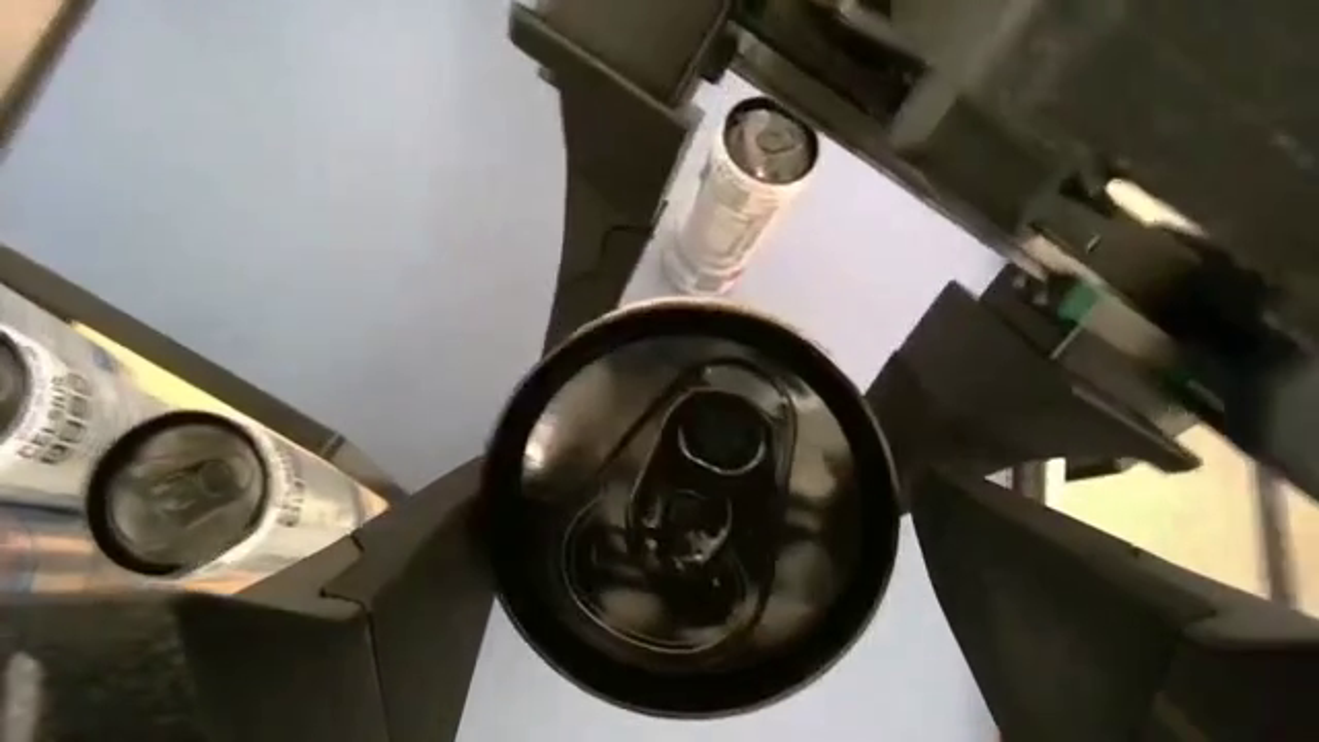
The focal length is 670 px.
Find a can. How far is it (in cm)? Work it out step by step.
Position in the image: (757, 172)
Opposite edges: (702, 183), (776, 220)
Span in the image = sqrt((776 - 702)^2 + (220 - 183)^2) = 83 px
Real span ≈ 4.7 cm
Depth = focal length * real span / span in the image = 670 * 4.7 / 83 = 37.9 cm
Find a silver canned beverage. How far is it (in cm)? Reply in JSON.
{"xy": [71, 402], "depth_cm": 22.5}
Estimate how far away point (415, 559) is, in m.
0.069
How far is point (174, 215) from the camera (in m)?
0.429
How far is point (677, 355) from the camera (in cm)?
10.8
